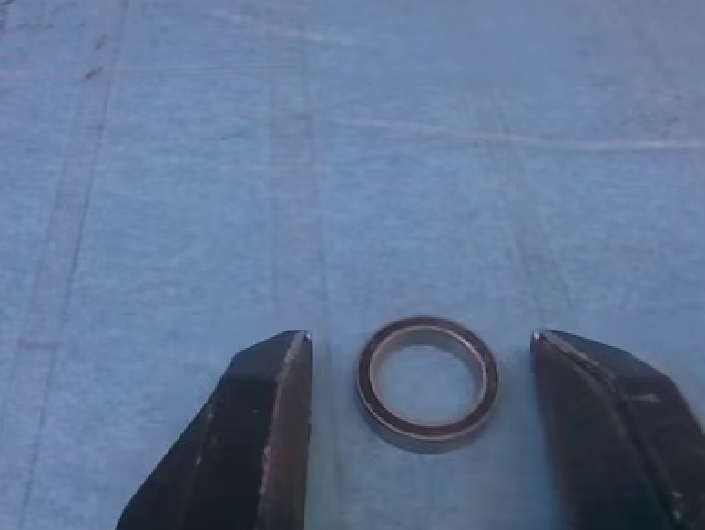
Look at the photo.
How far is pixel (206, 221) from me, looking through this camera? 12.9 cm
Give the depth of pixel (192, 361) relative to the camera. 11.0 cm
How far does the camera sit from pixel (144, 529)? 7.2 cm
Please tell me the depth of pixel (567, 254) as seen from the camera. 12.5 cm
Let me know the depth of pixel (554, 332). 11.2 cm
